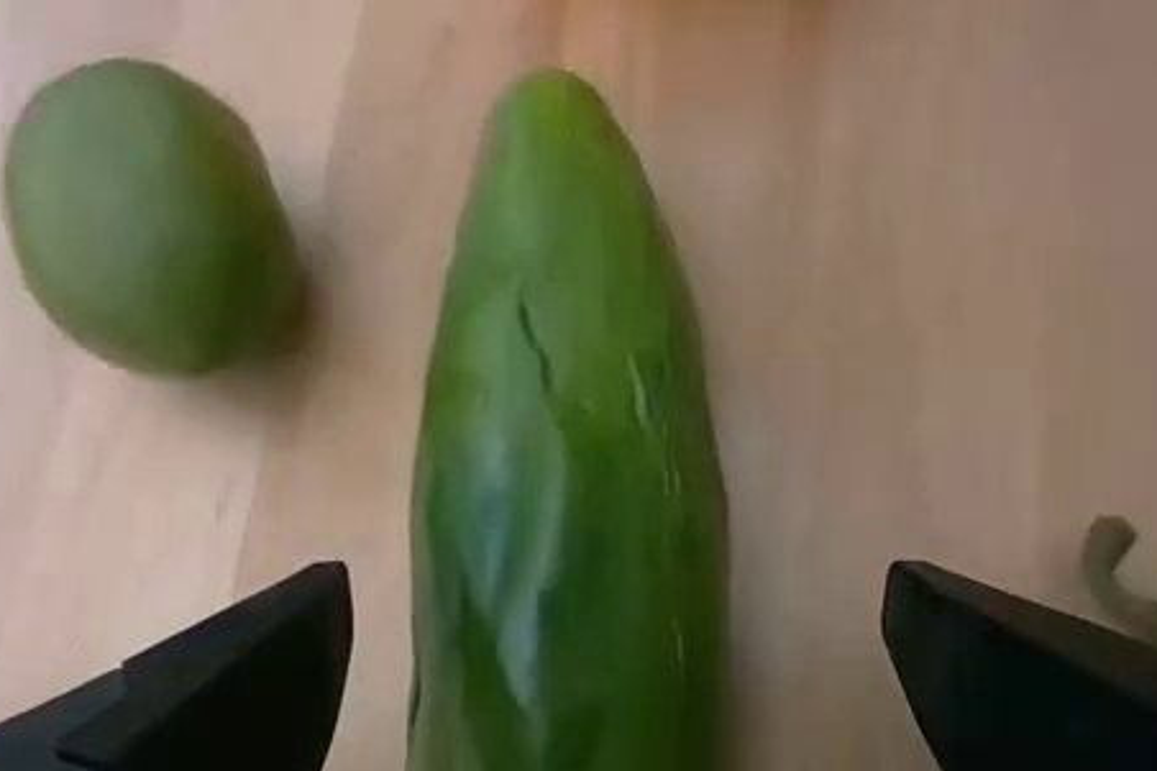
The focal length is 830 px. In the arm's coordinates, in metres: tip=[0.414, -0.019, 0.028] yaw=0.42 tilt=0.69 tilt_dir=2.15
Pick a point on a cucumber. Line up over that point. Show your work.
Cucumber: pixel (569, 487)
Spot straight below the gripper: (620, 614)
Error right in the image: about -0.006 m
Error up in the image: about 0.015 m
Image right, in the arm's axes = (cos(yaw), sin(yaw)) = (cos(0.42), sin(0.42)) = (0.913, 0.408)
Image up, in the arm's axes = (-sin(yaw), cos(yaw)) = (-0.408, 0.913)
Move = error right * image right + error up * image up = -0.006 * (0.913, 0.408) + 0.015 * (-0.408, 0.913) = (-0.012, 0.011) m
New position = tip + move = (0.414, -0.019) + (-0.012, 0.011) = (0.402, -0.008) m
Length of the move = sqrt((-0.012)^2 + 0.011^2) = 0.016 m
Lined up before moving (within 0.02 m)? 0.016 < 0.02, so yes
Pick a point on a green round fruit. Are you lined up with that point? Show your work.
Green round fruit: pixel (147, 221)
Spot straight below the gripper: (620, 614)
Error right in the image: about -0.074 m
Error up in the image: about 0.063 m
Image right, in the arm's axes = (cos(yaw), sin(yaw)) = (cos(0.42), sin(0.42)) = (0.913, 0.408)
Image up, in the arm's axes = (-sin(yaw), cos(yaw)) = (-0.408, 0.913)
Move = error right * image right + error up * image up = -0.074 * (0.913, 0.408) + 0.063 * (-0.408, 0.913) = (-0.093, 0.027) m
New position = tip + move = (0.414, -0.019) + (-0.093, 0.027) = (0.321, 0.008) m
Length of the move = sqrt((-0.093)^2 + 0.027^2) = 0.097 m
Lined up (within 0.02 m)? 0.097 >= 0.02, so no
